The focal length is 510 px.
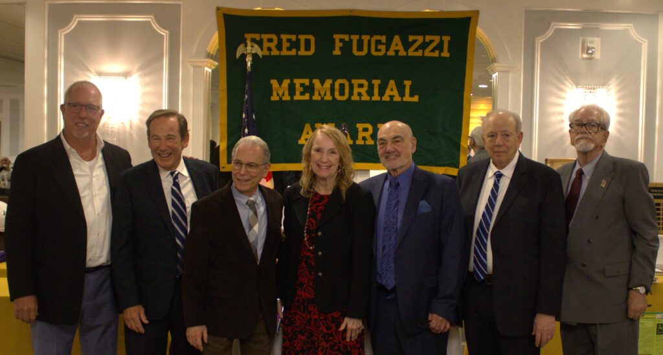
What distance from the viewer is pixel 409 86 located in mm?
4754

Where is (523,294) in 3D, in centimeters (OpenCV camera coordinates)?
(89, 54, 234)

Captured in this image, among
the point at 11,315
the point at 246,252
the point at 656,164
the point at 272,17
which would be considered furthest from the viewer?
the point at 656,164

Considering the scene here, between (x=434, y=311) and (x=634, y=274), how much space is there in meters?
1.02

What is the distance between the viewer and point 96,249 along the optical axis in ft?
7.92

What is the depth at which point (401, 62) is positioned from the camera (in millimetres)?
4770

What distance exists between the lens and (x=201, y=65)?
5.42 meters

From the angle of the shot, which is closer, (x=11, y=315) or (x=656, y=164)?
(x=11, y=315)

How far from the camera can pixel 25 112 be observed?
547 cm

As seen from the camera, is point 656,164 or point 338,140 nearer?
point 338,140

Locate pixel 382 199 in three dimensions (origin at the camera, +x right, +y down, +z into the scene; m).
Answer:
(0.25, 0.11, 2.48)

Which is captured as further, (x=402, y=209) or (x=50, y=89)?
(x=50, y=89)

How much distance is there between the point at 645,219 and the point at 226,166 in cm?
337

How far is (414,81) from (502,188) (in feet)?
8.16

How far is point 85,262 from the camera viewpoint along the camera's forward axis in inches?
93.5

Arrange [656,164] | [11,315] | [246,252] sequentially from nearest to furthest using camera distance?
[246,252], [11,315], [656,164]

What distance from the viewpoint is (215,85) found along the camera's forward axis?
13656 millimetres

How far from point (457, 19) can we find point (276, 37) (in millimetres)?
1694

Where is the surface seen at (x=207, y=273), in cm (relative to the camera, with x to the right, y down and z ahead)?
(-54, 42, 220)

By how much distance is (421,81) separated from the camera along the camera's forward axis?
4.75m

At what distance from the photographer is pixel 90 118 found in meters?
2.43

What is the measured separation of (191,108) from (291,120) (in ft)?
4.44

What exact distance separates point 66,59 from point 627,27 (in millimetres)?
6115
